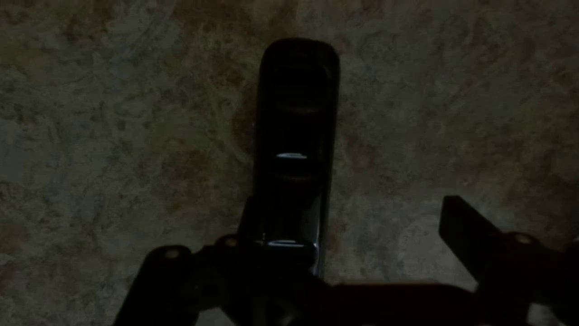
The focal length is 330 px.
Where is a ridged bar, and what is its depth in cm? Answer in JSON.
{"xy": [296, 136], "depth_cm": 16.8}
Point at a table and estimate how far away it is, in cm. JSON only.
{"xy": [113, 159], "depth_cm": 20.0}
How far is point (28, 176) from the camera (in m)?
0.199
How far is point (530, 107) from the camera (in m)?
0.205
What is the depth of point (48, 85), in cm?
19.4
